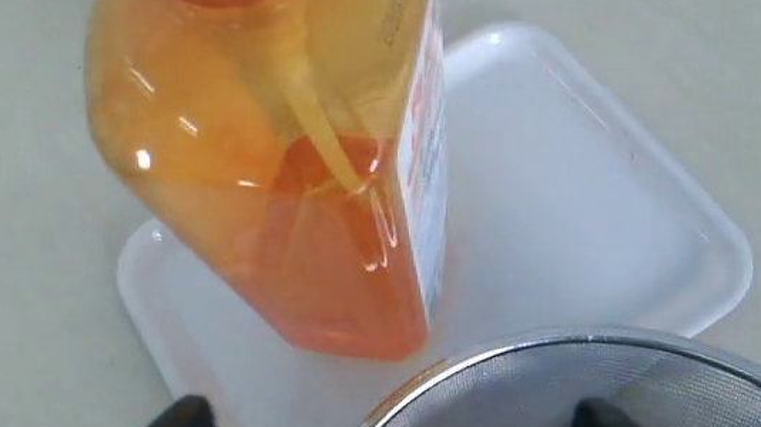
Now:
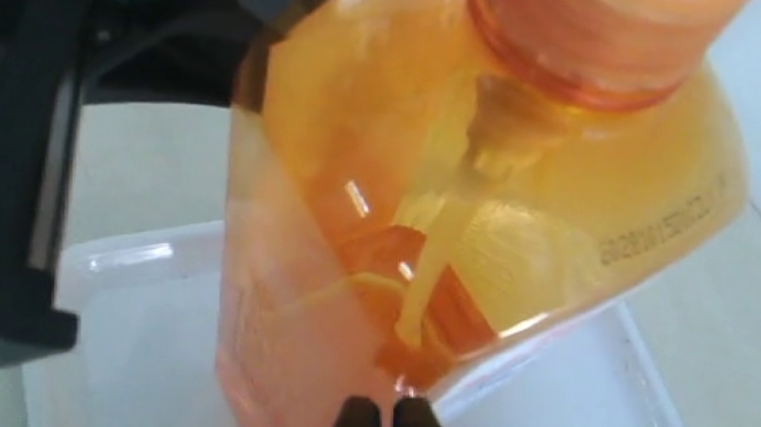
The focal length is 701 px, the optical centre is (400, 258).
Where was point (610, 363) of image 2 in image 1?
[617, 154]
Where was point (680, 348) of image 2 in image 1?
[684, 115]
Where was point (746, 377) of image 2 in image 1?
[758, 117]
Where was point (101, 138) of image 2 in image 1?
hidden
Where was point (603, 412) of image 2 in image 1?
[620, 198]
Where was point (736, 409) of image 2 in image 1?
[754, 149]
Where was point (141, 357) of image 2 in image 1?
[222, 292]
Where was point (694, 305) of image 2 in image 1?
[690, 71]
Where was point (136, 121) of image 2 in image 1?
hidden
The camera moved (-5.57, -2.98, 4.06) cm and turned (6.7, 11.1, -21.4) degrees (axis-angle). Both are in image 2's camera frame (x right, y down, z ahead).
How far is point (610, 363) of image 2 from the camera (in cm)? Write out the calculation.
In image 1: (617, 154)
Lens distortion: small
Corrected for the turn = (617, 154) rotated by (-6.7, -11.1, 21.4) degrees = (484, 295)
Parallax in x = 484 - 610 = -126 px
Pixels from centre = 484 - 400 = 84 px
Depth = (focal length * move right - pixels from centre * move ahead) / parallax = (701 * (-5.57) - 84 * 4.06) / (-126) = (-3904.57 - 341.04) / (-126) = -4245.61 / (-126) = 33.7 cm
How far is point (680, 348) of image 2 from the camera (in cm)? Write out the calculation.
In image 1: (684, 115)
Lens distortion: small
Corrected for the turn = (684, 115) rotated by (-6.7, -11.1, 21.4) degrees = (552, 284)
Parallax in x = 552 - 680 = -128 px
Pixels from centre = 552 - 400 = 152 px
Depth = (focal length * move right - pixels from centre * move ahead) / parallax = (701 * (-5.57) - 152 * 4.06) / (-128) = (-3904.57 - 617.12) / (-128) = -4521.69 / (-128) = 35.3 cm
